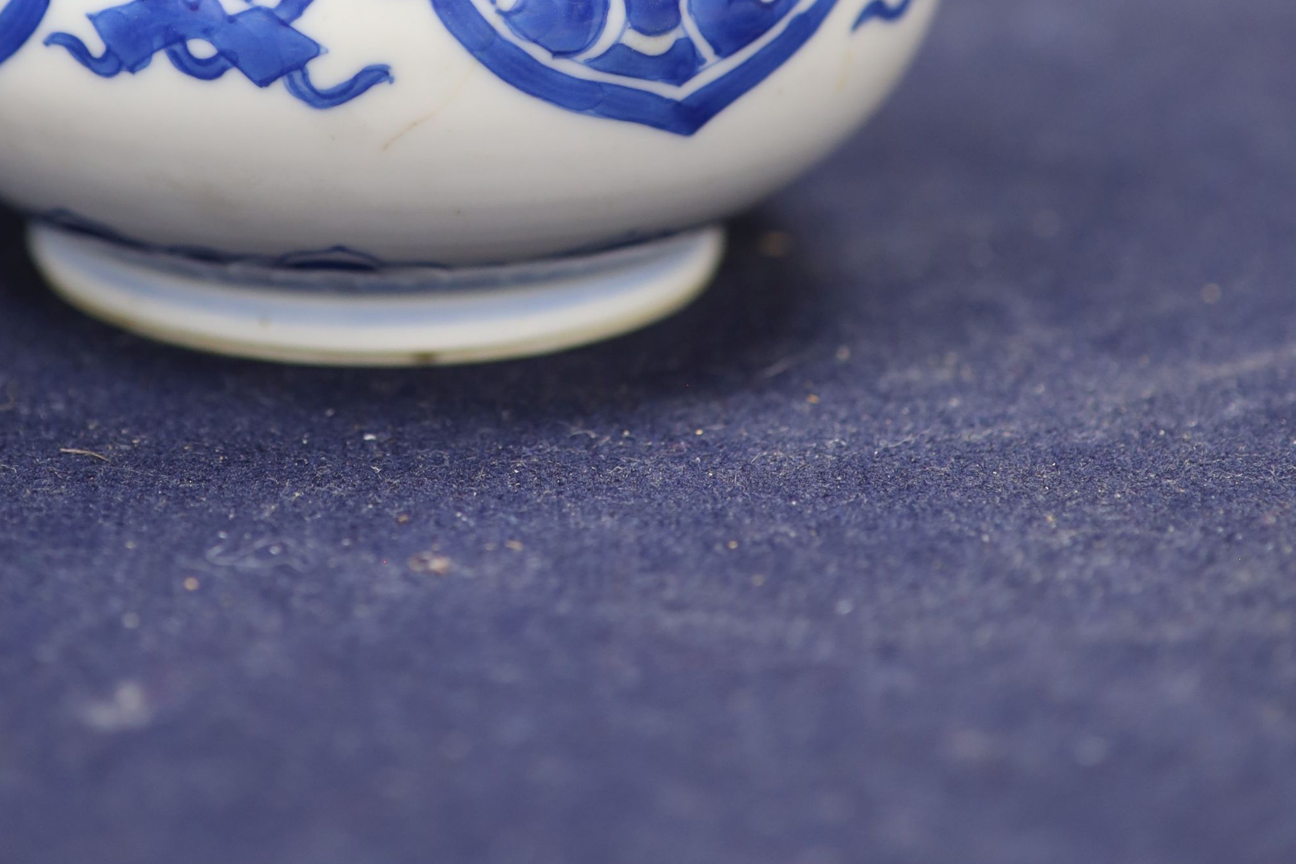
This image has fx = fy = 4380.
[request] how far the point at <405, 99> from the jar foot ring located at <377, 302>
I need it in cm.
[reply] 3.2 centimetres
[request] how far the point at <352, 148> from the point at <1230, 598>
I need it in cm.
[reply] 8.7 centimetres
[request] Estimate the camera's range to the jar foot ring. I need it in cm.
[reply] 42.3 centimetres
[request] Please tell me the depth of the point at <405, 99> as seen from the camera. I need it in cm.
[reply] 39.8 centimetres
[request] depth from camera for the point at <1080, 221>
I need it in cm.
[reply] 47.1 centimetres
